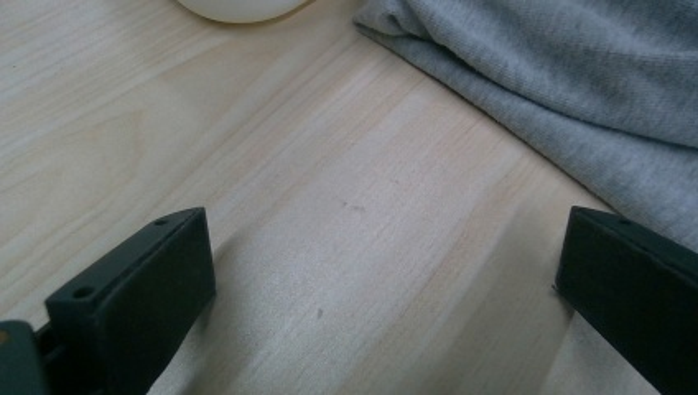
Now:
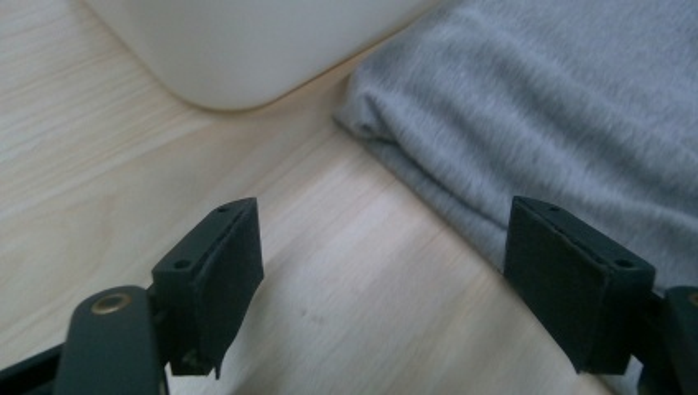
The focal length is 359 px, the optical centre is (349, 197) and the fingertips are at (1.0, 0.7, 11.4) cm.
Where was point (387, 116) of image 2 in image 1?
[414, 2]
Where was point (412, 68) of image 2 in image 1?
out of view
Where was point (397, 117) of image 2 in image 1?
[424, 3]
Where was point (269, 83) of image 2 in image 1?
out of view
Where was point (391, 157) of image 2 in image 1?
[420, 52]
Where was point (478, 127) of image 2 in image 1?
[512, 3]
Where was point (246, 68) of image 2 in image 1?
out of view
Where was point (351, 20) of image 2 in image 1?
out of view
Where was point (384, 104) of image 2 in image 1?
out of view
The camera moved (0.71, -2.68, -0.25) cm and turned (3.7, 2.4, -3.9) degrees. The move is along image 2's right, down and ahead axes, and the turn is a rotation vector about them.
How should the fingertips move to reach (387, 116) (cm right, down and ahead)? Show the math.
In image 1: (414, 2)
Lens distortion: small
Corrected for the turn = (414, 2) rotated by (-3.7, -2.4, 3.9) degrees = (409, 36)
Shift in y = 36 - 116 = -80 px
Pixels from centre = 36 - 197 = -161 px
Depth = (focal length * move down - pixels from centre * move ahead) / shift = (359 * (-2.68) - (-161) * (-0.25)) / (-80) = (-962.12 - 40.25) / (-80) = -1002.37 / (-80) = 12.5 cm
Right of the camera = (x - centre x) * depth / focal length = (387 - 349) * 12.5 / 359 = 1.3 cm
Down from the camera = (y - centre y) * depth / focal length = (116 - 197) * 12.5 / 359 = -2.8 cm
Offset = (right, down, depth) - fingertips = (1.3, -2.8, 12.5) - (1.0, 0.7, 11.4) = (0.3, -3.5, 1.1) cm
Between the fingers? no
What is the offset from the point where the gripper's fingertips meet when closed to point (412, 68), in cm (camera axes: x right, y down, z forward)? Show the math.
In image 1: out of view, so can't triangulate
Estimated depth: about 13.2 cm
Right of the camera = (x - centre x) * depth / focal length = (412 - 349) * 13.2 / 359 = 2.3 cm
Down from the camera = (y - centre y) * depth / focal length = (68 - 197) * 13.2 / 359 = -4.7 cm
Offset = (right, down, depth) - fingertips = (2.3, -4.7, 13.2) - (1.0, 0.7, 11.4) = (1.3, -5.4, 1.8) cm
Between the fingers? no
